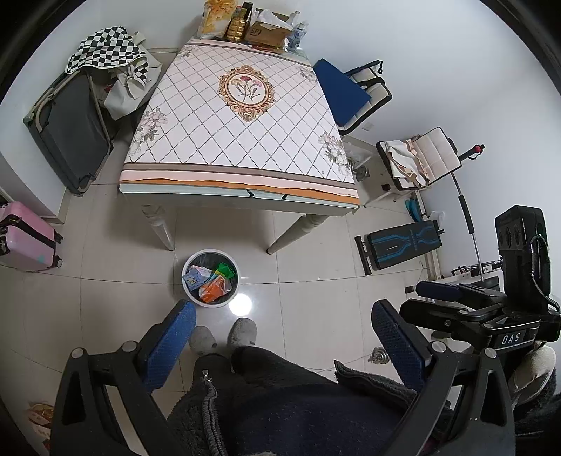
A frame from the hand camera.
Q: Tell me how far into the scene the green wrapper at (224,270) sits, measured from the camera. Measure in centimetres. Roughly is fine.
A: 91 cm
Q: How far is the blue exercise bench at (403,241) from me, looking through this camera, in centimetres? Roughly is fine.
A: 155 cm
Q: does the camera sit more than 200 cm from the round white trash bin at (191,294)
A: no
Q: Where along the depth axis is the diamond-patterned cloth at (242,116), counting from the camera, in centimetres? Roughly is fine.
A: 59 cm
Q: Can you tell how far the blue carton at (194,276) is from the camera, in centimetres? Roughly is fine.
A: 83 cm
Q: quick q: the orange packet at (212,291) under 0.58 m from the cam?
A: no
